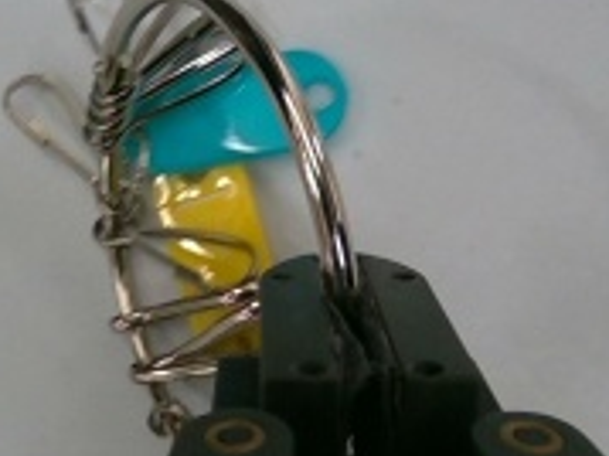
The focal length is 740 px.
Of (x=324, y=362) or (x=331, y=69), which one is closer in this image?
(x=324, y=362)

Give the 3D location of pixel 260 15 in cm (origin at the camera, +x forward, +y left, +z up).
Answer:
(15.9, 1.0, 4.5)

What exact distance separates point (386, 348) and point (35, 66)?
4.63 inches

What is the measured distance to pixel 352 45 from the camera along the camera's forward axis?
156mm

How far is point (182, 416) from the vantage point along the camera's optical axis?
0.16 meters

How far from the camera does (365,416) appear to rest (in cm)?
8.7

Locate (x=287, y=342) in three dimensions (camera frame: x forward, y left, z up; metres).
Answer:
(0.088, 0.002, -0.014)

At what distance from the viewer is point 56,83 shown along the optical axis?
166 mm

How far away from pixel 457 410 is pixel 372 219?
0.08m

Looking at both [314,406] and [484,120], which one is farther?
[484,120]

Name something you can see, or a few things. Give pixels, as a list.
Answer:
- key ring [209, 165]

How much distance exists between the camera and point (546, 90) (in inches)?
5.93

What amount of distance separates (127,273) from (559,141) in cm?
9.5

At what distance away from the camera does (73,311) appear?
166mm

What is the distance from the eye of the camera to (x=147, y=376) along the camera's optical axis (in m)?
0.16

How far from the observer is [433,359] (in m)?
0.08

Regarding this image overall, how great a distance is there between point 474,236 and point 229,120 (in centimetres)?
5.5
